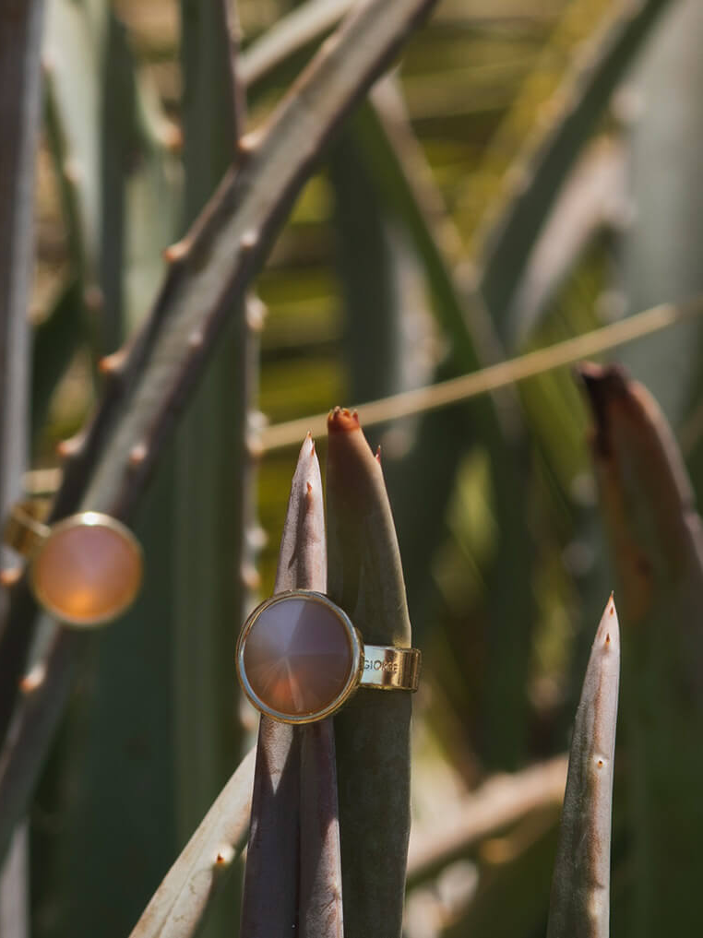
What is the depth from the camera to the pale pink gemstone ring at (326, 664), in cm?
75.6
